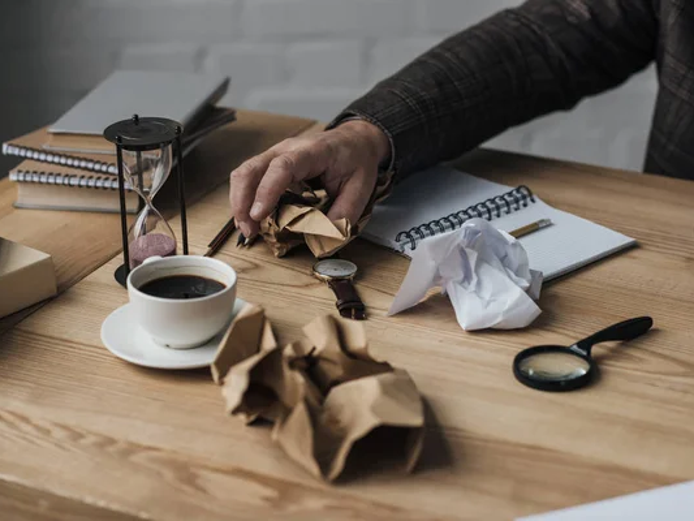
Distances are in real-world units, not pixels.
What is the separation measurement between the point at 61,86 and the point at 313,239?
1495mm

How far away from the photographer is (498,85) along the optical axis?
1400mm

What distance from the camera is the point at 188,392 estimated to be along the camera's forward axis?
2.73ft

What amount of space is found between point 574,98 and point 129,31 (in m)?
1.18

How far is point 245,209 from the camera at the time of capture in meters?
1.07

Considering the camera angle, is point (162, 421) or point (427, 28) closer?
point (162, 421)

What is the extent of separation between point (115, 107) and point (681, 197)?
0.77 m

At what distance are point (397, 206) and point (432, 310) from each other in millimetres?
266

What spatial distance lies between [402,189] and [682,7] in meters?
0.52

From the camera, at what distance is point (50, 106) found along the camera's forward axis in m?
2.38

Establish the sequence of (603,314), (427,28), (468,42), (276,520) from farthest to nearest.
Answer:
(427,28) > (468,42) > (603,314) > (276,520)

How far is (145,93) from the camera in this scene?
1.41 metres

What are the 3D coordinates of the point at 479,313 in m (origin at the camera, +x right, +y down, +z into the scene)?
(0.13, 0.05, 0.93)

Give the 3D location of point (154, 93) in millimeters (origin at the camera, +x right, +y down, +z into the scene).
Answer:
(-274, -238, 1406)

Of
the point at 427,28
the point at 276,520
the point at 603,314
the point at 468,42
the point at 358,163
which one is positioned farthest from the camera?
the point at 427,28

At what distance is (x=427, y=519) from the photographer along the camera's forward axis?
69 cm

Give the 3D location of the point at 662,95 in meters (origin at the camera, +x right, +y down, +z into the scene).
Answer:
(0.48, -0.25, 1.51)

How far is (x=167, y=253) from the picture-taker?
3.37ft

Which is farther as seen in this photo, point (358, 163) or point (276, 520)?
point (358, 163)

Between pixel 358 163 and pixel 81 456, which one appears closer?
pixel 81 456

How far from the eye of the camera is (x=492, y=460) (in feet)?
2.45

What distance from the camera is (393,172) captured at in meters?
1.24

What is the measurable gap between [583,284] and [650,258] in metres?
0.11
